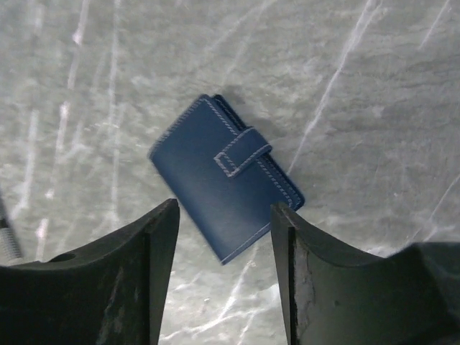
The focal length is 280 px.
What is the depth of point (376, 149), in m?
0.188
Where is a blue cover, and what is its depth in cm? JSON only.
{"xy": [213, 159], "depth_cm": 20.2}
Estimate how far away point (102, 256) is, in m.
0.073
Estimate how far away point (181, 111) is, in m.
0.235
